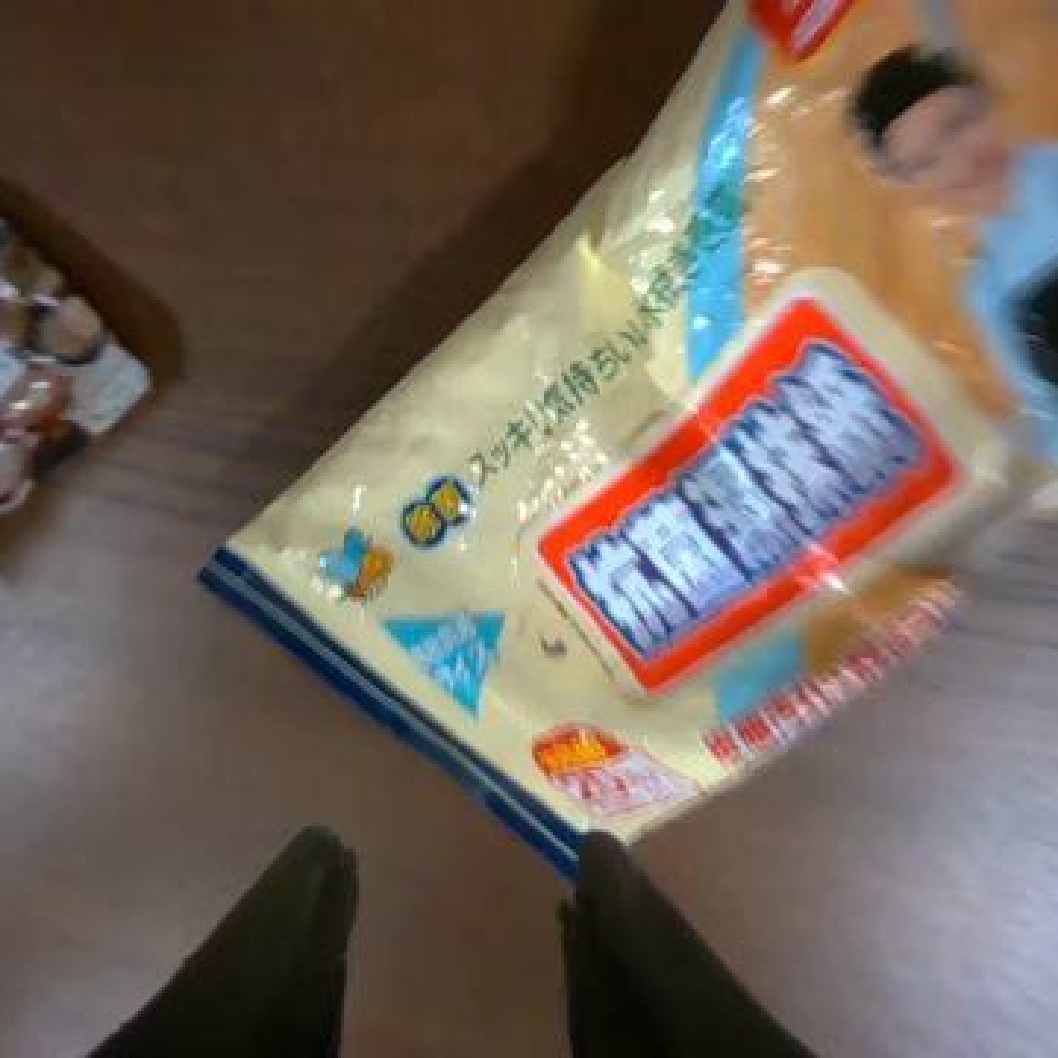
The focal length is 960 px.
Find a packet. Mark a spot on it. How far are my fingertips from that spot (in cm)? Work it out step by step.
Where the fingertips would meet: pixel (450, 877), depth ≈ 9.5 cm
Packet: pixel (953, 277), depth ≈ 14.6 cm
Ahead = object depth - fingertip depth = 14.6 - 9.5 = 5.1 cm
Right of the fingertips ≈ 7.7 cm
Down from the fingertips ≈ -7.3 cm
Total distance = √(ahead² + right² + down²) = √(5.1² + 7.7² + (-7.3)²) = 11.8 cm
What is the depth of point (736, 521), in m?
0.19
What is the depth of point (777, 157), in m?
0.16
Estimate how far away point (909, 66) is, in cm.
14.0
